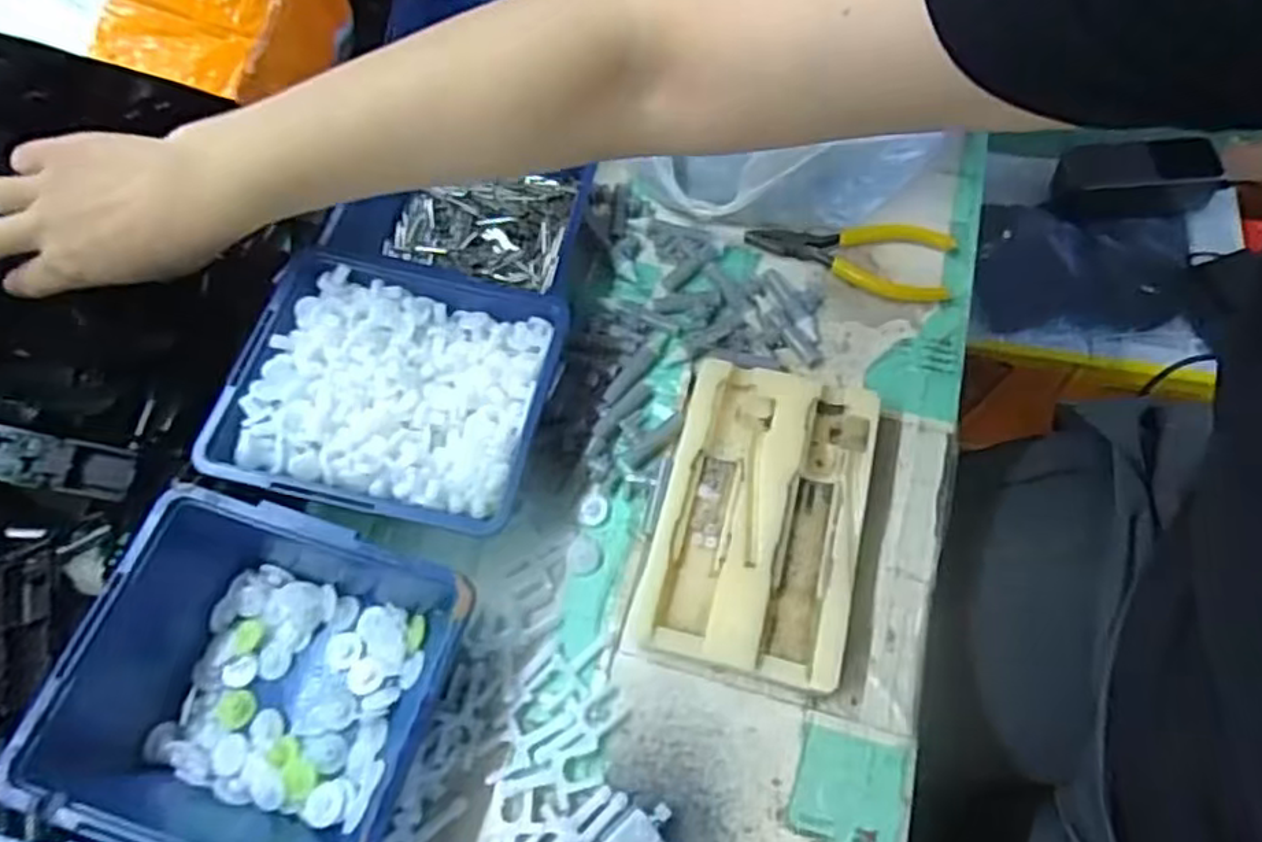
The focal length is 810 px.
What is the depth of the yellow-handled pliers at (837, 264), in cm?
46.0
